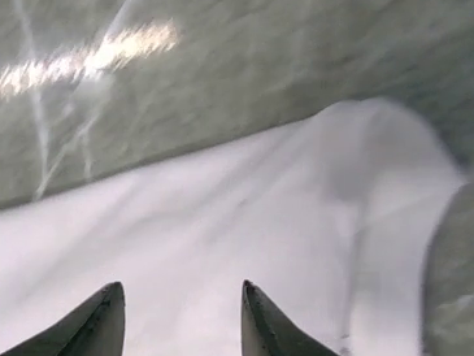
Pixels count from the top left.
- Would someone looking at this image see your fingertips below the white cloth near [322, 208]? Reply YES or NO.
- YES
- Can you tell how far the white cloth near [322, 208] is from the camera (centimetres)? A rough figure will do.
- 21 cm
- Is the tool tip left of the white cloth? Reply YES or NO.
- YES
